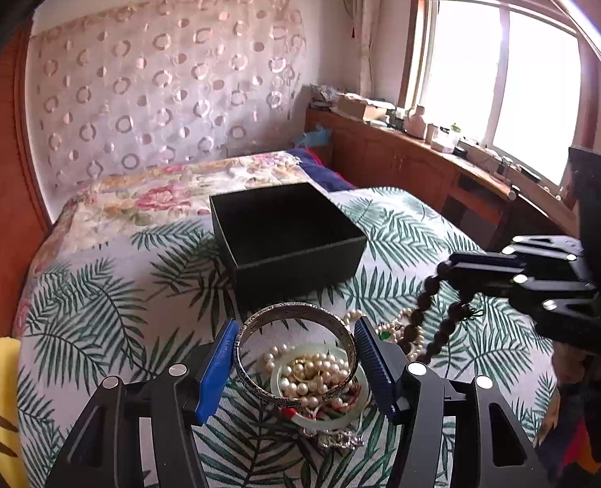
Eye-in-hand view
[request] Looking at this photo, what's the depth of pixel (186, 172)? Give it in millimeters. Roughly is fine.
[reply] Pixel (186, 172) is at a depth of 1165 mm.
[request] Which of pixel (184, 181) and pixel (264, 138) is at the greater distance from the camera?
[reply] When pixel (184, 181) and pixel (264, 138) are compared by camera distance, the farther is pixel (264, 138).
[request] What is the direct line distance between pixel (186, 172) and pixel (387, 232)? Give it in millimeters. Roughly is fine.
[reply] The straight-line distance between pixel (186, 172) and pixel (387, 232) is 1167 mm.
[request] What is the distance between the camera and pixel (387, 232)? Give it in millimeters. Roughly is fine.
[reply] The scene depth at pixel (387, 232) is 343 mm.
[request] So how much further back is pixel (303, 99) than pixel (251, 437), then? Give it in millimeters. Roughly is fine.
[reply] Taking pixel (251, 437) as the reference, pixel (303, 99) is farther away by 1850 mm.
